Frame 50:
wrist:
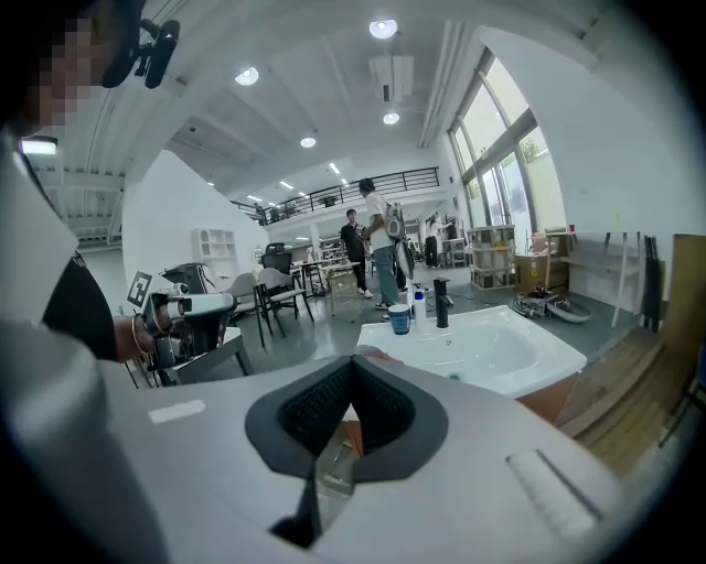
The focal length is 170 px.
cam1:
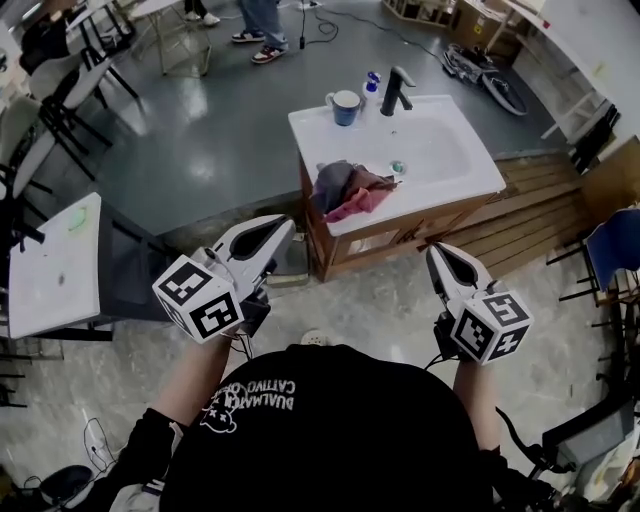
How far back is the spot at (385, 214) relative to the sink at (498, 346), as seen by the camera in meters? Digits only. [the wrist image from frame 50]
1.26
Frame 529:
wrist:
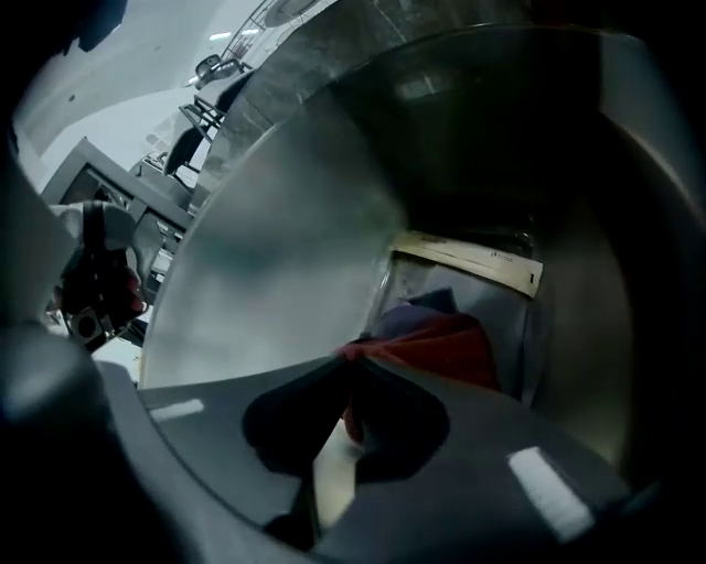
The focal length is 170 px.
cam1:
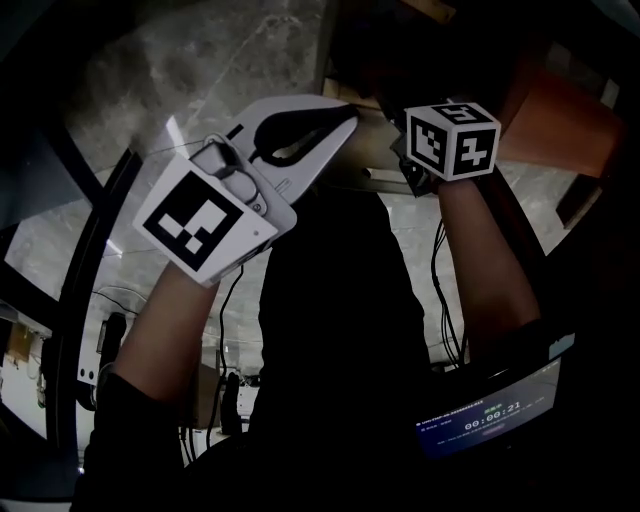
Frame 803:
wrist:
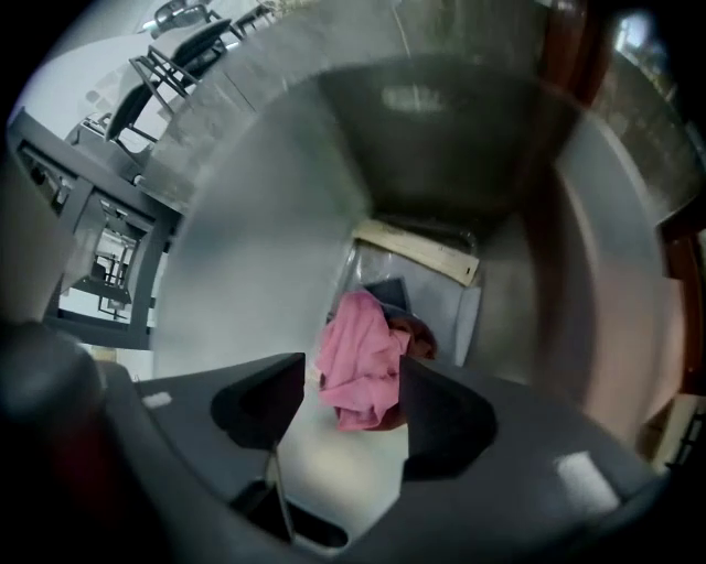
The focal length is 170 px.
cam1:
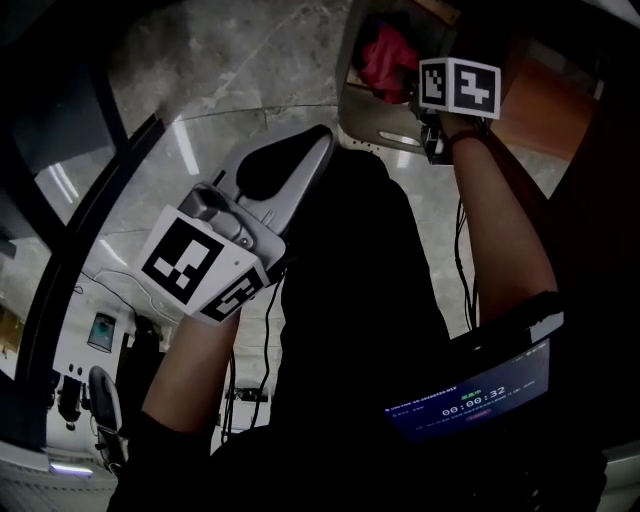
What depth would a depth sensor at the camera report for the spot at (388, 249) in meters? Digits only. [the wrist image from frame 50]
1.73
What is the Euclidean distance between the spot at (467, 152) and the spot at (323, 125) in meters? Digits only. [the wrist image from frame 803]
0.18
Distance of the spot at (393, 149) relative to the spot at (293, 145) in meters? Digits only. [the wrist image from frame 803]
0.14
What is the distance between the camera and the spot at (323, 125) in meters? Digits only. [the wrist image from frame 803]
0.17
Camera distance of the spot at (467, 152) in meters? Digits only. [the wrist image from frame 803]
0.15
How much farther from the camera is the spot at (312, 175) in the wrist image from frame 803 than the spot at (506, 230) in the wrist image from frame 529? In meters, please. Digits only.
0.06
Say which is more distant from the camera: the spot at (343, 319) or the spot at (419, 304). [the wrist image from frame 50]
spot at (343, 319)
